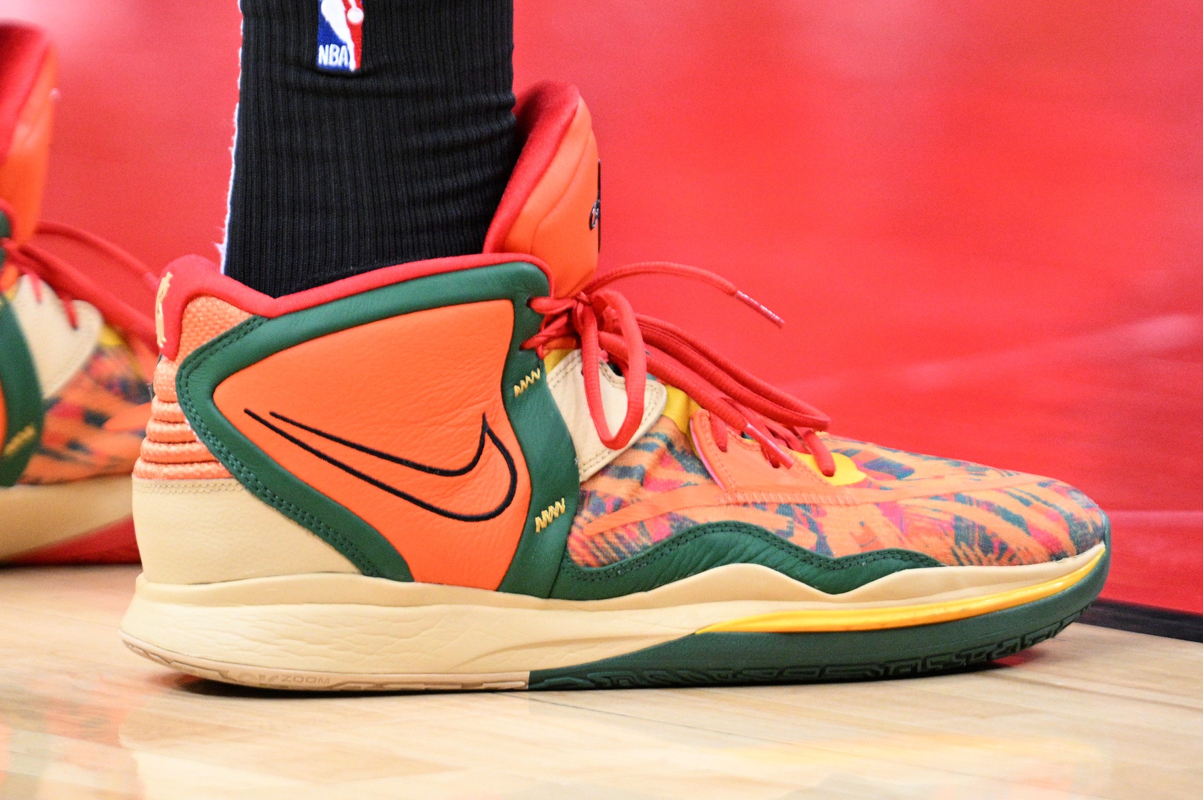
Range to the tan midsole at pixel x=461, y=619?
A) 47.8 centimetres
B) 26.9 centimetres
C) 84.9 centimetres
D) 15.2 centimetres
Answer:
A
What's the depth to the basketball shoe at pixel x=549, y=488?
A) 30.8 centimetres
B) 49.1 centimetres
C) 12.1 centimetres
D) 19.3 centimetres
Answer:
B
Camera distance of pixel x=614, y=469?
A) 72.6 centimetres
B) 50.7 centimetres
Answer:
B
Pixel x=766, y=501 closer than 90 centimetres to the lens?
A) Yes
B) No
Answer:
A
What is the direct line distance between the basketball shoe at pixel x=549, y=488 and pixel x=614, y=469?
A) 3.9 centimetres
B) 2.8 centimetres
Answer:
B
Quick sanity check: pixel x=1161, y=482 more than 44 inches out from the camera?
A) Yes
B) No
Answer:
B
